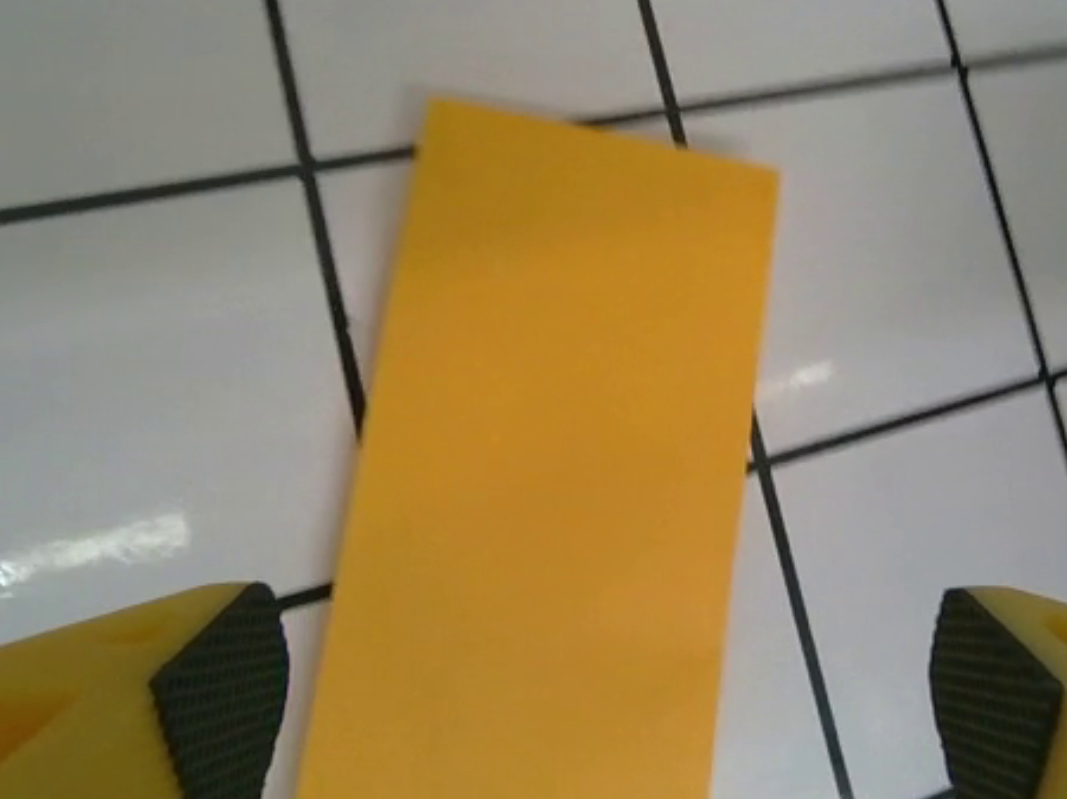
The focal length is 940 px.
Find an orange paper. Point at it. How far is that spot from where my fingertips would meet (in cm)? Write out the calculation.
Where the fingertips would meet: pixel (609, 629), depth ≈ 9.4 cm
Orange paper: pixel (518, 684), depth ≈ 22.1 cm
Forward = object depth - fingertip depth = 22.1 - 9.4 = 12.7 cm
Right of the fingertips ≈ -2.0 cm
Down from the fingertips ≈ 6.0 cm
Straight-line distance = √(forward² + right² + down²) = √(12.7² + (-2.0)² + 6.0²) = 14.2 cm
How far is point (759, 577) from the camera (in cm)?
24.8
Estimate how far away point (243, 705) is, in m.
0.085
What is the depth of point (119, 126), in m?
0.220
